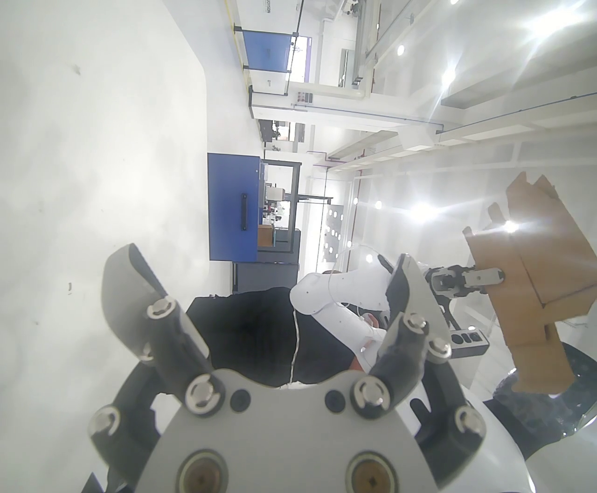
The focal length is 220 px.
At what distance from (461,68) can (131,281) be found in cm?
589.3

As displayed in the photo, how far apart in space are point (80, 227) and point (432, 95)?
6166 millimetres

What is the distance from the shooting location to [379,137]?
6.21 meters

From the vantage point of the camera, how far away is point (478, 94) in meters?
3.99

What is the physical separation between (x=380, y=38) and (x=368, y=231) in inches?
185.86

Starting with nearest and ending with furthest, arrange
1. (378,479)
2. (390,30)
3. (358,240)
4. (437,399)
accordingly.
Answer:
(378,479), (437,399), (390,30), (358,240)

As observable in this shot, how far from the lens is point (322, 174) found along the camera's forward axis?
7474 mm

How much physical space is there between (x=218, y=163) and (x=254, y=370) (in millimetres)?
777

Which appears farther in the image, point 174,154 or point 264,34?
point 264,34

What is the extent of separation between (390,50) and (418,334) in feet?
21.75

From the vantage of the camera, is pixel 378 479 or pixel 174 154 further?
pixel 174 154

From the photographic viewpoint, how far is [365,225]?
22.881ft

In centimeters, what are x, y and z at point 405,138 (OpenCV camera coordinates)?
(273.0, -254.9, 516.2)

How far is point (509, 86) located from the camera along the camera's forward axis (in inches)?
138.86

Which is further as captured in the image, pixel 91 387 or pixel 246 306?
pixel 246 306

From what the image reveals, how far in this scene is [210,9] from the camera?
2.48 meters

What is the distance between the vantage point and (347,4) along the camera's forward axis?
4695mm

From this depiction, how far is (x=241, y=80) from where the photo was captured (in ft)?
15.01

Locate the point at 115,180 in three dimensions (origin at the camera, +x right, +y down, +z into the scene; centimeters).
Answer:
(-21.2, -8.0, 26.2)

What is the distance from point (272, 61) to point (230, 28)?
1.21 m

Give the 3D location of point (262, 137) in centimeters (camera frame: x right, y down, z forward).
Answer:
(-87.0, -342.4, 699.3)

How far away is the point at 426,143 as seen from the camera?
4879mm

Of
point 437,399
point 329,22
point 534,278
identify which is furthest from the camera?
point 329,22
